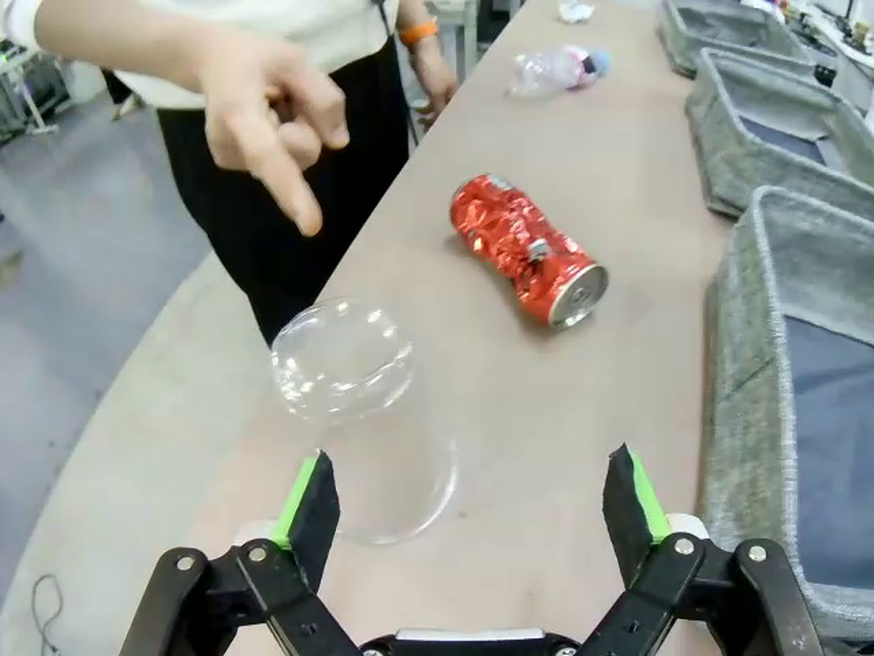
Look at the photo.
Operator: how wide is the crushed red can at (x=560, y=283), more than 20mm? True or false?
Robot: True.
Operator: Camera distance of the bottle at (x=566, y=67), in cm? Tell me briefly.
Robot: The bottle at (x=566, y=67) is at a depth of 51.9cm.
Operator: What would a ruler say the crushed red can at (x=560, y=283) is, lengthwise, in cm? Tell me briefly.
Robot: At its longest, the crushed red can at (x=560, y=283) measures roughly 12.8cm.
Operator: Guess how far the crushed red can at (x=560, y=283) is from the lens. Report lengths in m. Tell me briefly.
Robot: Seen from the camera, the crushed red can at (x=560, y=283) lies at a depth of 0.290m.
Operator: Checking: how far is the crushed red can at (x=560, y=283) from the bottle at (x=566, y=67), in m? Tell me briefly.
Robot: From the crushed red can at (x=560, y=283) to the bottle at (x=566, y=67) it is 0.376m.
